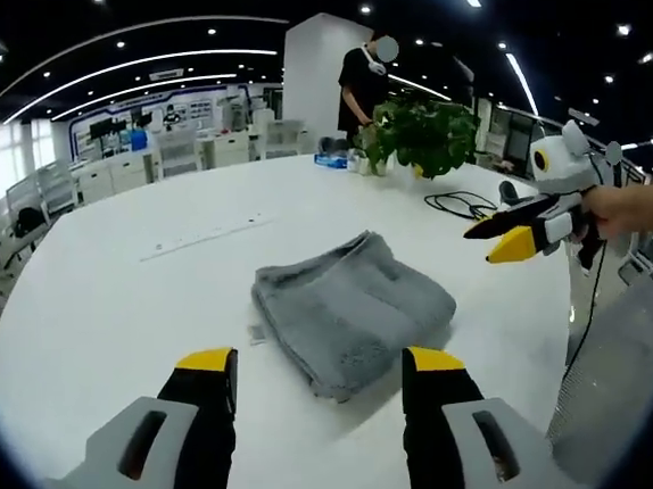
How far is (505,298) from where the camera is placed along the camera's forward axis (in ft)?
0.970

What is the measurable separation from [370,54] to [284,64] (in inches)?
105.96

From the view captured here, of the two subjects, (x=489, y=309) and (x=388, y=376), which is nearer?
(x=388, y=376)

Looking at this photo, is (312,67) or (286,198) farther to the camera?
(312,67)

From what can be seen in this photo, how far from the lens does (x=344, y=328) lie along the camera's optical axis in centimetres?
20.6

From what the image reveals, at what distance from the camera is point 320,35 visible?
243.7 centimetres

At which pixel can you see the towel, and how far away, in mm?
(349,306), 233 mm

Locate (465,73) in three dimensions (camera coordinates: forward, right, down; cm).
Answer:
(133.4, 112.0, -138.0)

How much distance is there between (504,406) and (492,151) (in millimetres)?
6739

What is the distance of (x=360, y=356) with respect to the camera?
0.178 m

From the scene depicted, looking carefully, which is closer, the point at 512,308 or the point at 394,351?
the point at 394,351

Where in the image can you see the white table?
(110, 306)

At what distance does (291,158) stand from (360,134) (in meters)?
0.410

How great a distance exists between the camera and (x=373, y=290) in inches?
10.09

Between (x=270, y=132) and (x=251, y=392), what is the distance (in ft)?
9.145

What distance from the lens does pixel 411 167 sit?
68.6 centimetres

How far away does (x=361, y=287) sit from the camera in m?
0.261

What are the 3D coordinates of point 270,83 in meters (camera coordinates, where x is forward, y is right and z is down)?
(5.342, -1.538, -4.326)

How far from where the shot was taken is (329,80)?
107.24 inches
